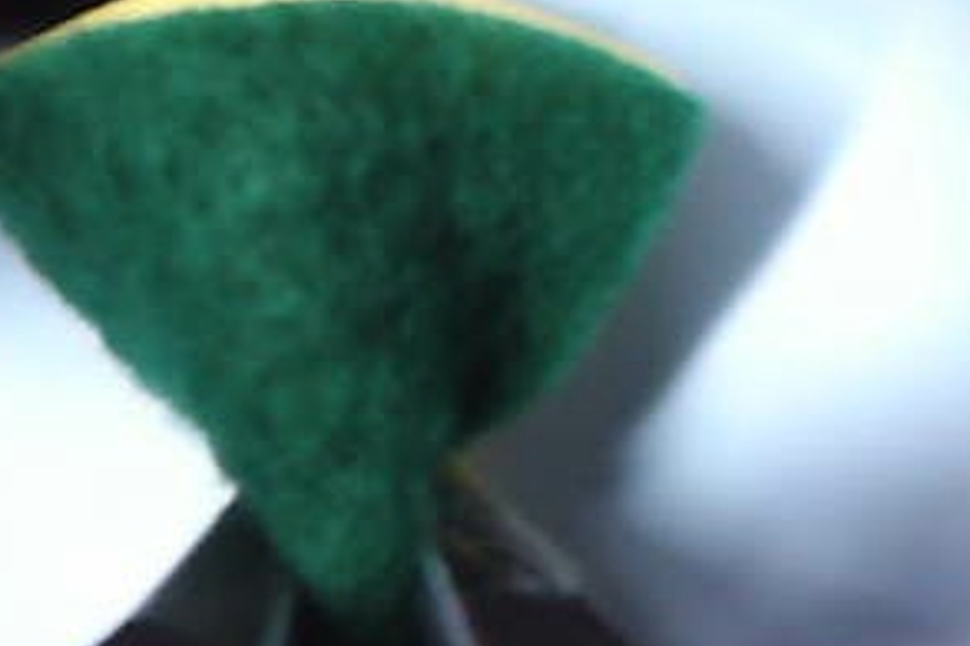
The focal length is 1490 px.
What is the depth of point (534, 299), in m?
0.134
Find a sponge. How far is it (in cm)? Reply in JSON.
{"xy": [349, 200], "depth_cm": 11.9}
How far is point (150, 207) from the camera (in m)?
0.123
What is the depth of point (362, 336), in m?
0.117
